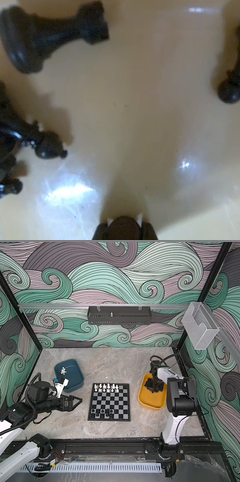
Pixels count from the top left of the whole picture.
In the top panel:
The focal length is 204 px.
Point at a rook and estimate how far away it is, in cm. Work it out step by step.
Position in the image: (51, 36)
Opposite edges: (2, 44), (105, 19)
Span in pixels = √((105 - 2)² + (44 - 19)²) = 106 px
Physical span ≈ 2.9 cm
Depth = focal length · physical span / span in pixels = 204 · 2.9 / 106 = 5.6 cm
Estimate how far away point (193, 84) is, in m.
0.075
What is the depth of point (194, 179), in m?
0.089
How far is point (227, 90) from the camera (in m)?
0.070
